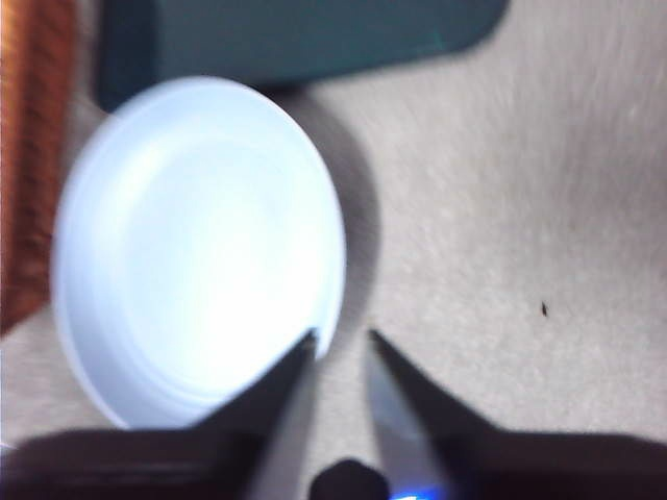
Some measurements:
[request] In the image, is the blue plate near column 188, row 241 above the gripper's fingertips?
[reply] Yes.
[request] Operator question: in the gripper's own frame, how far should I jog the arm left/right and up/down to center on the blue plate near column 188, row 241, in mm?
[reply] Shift 93mm left and 27mm down.
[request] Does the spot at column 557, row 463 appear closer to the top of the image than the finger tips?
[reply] No.
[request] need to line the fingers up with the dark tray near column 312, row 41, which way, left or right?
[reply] I'd say left.
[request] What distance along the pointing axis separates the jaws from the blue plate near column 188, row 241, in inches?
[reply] Looks like 6.4in.
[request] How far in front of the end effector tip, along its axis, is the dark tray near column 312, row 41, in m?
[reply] It's 0.172m.
